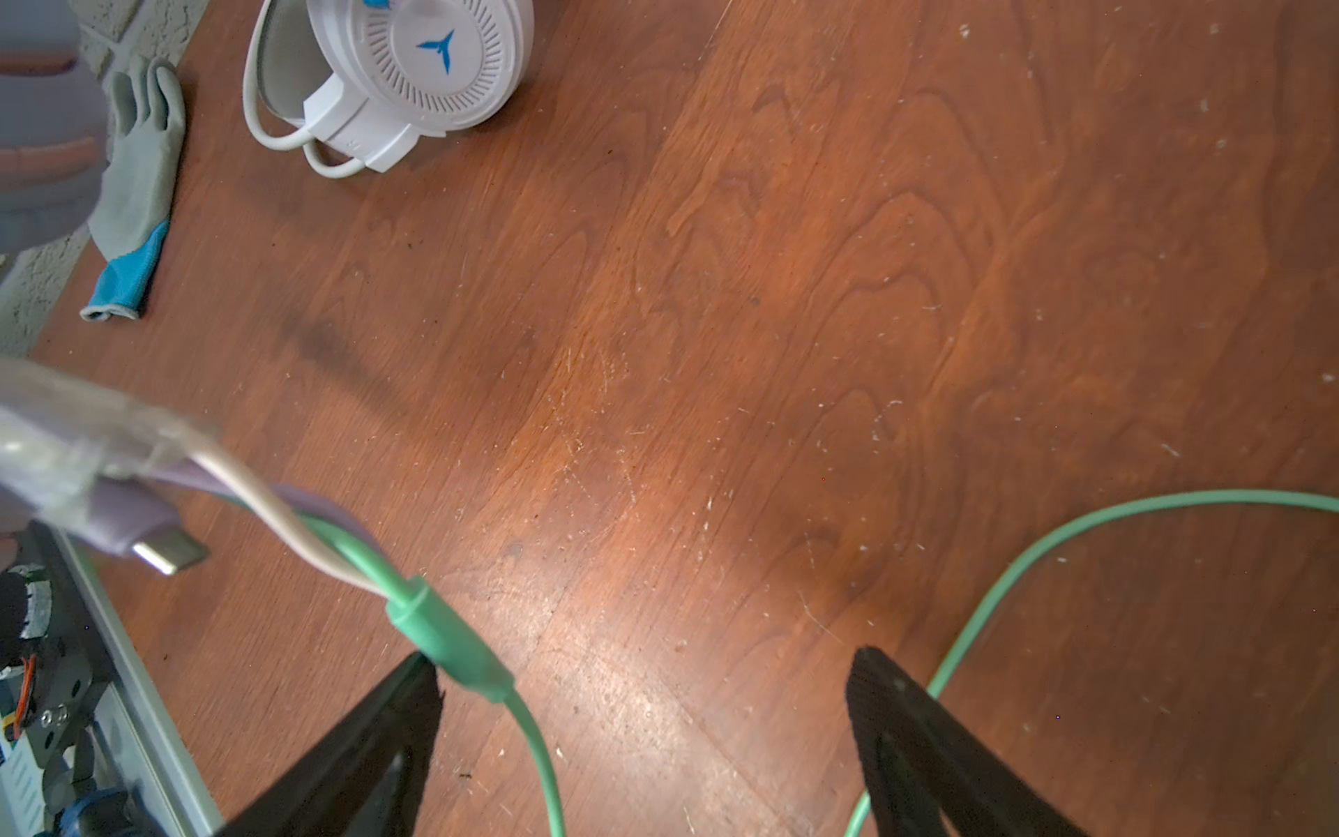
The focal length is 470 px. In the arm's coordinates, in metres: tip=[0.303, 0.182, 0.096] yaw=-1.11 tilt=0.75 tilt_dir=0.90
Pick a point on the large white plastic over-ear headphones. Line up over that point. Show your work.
Large white plastic over-ear headphones: at (379, 74)
Where the gripper would land: (726, 598)
Offset right in the picture ≈ -0.138 m
Offset up in the picture ≈ 0.215 m
Picture right, in the arm's axes = (cos(yaw), sin(yaw)) = (cos(-1.11), sin(-1.11)) = (0.445, -0.896)
Picture up, in the arm's axes = (-sin(yaw), cos(yaw)) = (0.896, 0.445)
Move = offset right × picture right + offset up × picture up = -0.138 × (0.445, -0.896) + 0.215 × (0.896, 0.445) = (0.131, 0.219) m
Goal = tip + move = (0.303, 0.182) + (0.131, 0.219) = (0.434, 0.401) m
Distance to move = √(0.131² + 0.219²) = 0.255 m
Lined up before moving (within 0.02 m)? 0.255 ≥ 0.02, so no
